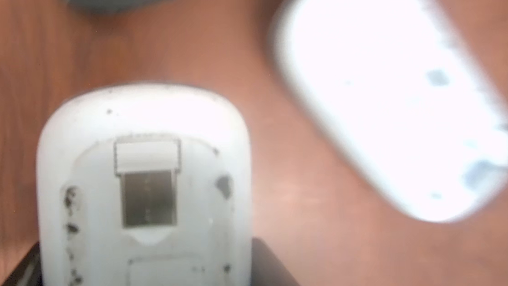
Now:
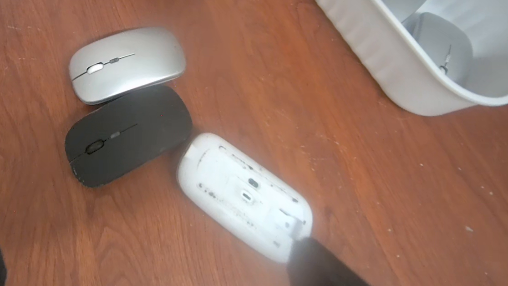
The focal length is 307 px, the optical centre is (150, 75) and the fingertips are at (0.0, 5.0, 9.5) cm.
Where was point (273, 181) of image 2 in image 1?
[482, 83]
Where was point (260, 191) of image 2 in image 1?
[443, 95]
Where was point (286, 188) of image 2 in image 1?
[500, 101]
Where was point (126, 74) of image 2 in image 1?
out of view
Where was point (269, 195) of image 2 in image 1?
[459, 107]
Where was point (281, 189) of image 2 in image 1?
[493, 101]
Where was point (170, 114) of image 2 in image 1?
out of view
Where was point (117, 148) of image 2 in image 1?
out of view
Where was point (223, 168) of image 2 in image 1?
[382, 34]
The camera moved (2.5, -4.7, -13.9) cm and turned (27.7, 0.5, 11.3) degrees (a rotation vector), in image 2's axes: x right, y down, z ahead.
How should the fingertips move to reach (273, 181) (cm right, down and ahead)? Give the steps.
Same point in image 1: (482, 83)
Lens distortion: small
Corrected for the turn = (482, 83) rotated by (-27.7, -0.5, -11.3) degrees = (513, 168)
Disparity in x = 513 − 273 = 240 px
Pixels from centre = 513 − 150 = 363 px
Depth = (focal length × move right − pixels from centre × move ahead) ÷ disparity = (307 × 2.5 − 363 × (-13.9)) ÷ 240 = (767.5 − (-5045.7)) ÷ 240 = 5813.2 ÷ 240 = 24.2 cm
Right of the camera ≈ 9.7 cm
Down from the camera ≈ 7.9 cm
From the fingertips = (right, down, depth) − fingertips = (9.7, 7.9, 24.2) − (0.0, 5.0, 9.5) = (9.7, 2.9, 14.7) cm
Between the fingers? no
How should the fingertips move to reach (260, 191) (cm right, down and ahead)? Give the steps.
Same point in image 1: (443, 95)
Lens distortion: small
Corrected for the turn = (443, 95) rotated by (-27.7, -0.5, -11.3) degrees = (484, 190)
Disparity in x = 484 − 260 = 224 px
Pixels from centre = 484 − 150 = 334 px
Depth = (focal length × move right − pixels from centre × move ahead) ÷ disparity = (307 × 2.5 − 334 × (-13.9)) ÷ 224 = (767.5 − (-4642.6)) ÷ 224 = 5410.1 ÷ 224 = 24.2 cm
Right of the camera ≈ 8.7 cm
Down from the camera ≈ 8.6 cm
From the fingertips = (right, down, depth) − fingertips = (8.7, 8.6, 24.2) − (0.0, 5.0, 9.5) = (8.7, 3.6, 14.7) cm
Between the fingers? no
